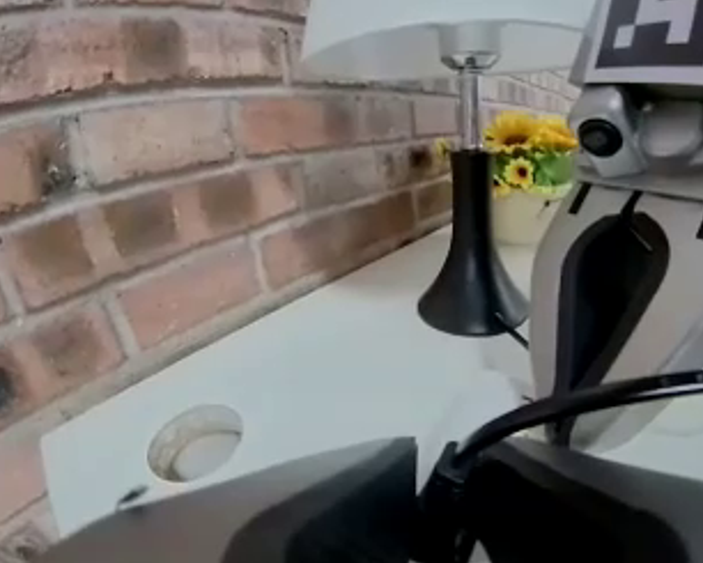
(1) is the camera less than 40 cm away from the spot at pixel <561, 99>
(Y/N)
Solution: N.
(2) Report the depth value at the spot at pixel <428, 198>. Answer in cm. Reply in plain English.
Solution: The spot at pixel <428, 198> sits 48.2 cm from the camera.
(3) Depth check: which is nearer the camera, the spot at pixel <205, 145> or the spot at pixel <692, 88>? Reply in plain English.
Solution: Between the spot at pixel <205, 145> and the spot at pixel <692, 88>, the one closer to the camera is the spot at pixel <692, 88>.
(4) I need the actual distance from the spot at pixel <678, 109> to the spot at pixel <428, 198>, not the on-screen one. Answer in cm. Reply in plain English.
Solution: A straight line from the spot at pixel <678, 109> to the spot at pixel <428, 198> would be 41.3 cm long.
(5) How far from the camera would you say the spot at pixel <210, 159> is in cm? Reply in plain English.
Solution: The estimated depth of the spot at pixel <210, 159> from the camera is 26.2 cm.
(6) Depth-wise, the spot at pixel <678, 109> or the spot at pixel <157, 435>: which comes first? Reply in plain English.
Solution: Between the spot at pixel <157, 435> and the spot at pixel <678, 109>, the nearer to the camera turns out to be the spot at pixel <678, 109>.
